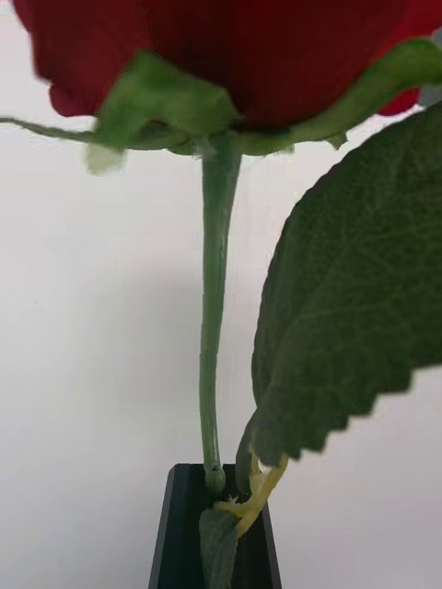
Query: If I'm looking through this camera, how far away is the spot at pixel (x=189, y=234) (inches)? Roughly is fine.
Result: approximately 10 inches
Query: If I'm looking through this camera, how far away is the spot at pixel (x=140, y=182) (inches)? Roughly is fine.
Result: approximately 10 inches
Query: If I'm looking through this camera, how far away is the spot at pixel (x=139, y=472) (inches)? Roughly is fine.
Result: approximately 9 inches
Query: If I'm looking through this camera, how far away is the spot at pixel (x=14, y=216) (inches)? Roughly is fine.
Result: approximately 8 inches
